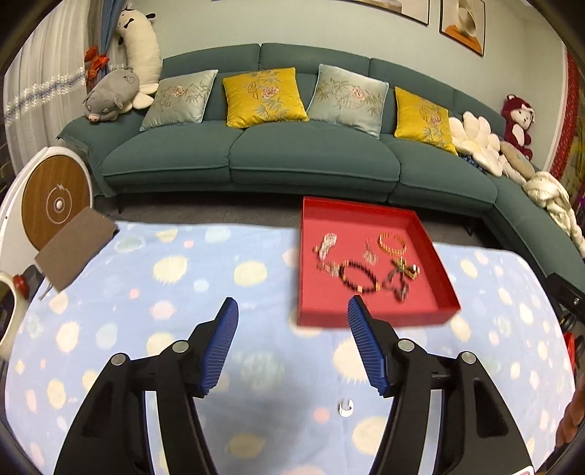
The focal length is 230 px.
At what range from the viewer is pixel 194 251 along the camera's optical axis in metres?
0.364

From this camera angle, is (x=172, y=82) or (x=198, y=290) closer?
(x=198, y=290)

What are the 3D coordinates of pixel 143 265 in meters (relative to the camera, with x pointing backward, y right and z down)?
(-0.329, -0.260, 0.033)

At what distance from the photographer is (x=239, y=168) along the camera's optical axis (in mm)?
828

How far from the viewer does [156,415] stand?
0.555ft

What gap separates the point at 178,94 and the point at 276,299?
4.148 feet

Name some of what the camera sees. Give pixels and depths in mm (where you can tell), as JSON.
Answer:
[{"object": "spotted blue cloth", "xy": [146, 329], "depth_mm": 250}, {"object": "red tray", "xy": [378, 314]}, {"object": "green sofa", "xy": [311, 161], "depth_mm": 817}, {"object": "brown card", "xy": [75, 252]}]

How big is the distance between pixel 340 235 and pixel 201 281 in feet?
0.853

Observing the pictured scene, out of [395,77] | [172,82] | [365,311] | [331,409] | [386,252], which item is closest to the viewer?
[365,311]

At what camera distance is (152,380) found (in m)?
0.059

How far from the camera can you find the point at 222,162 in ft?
2.671

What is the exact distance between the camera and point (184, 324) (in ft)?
0.875

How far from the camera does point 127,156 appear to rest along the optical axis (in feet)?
2.555

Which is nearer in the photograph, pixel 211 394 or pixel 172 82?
pixel 211 394

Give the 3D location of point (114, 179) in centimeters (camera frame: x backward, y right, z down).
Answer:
(-81.2, -87.5, -32.0)

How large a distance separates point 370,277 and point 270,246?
0.580 ft

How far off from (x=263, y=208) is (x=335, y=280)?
0.851 metres

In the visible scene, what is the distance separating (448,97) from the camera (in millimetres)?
1089
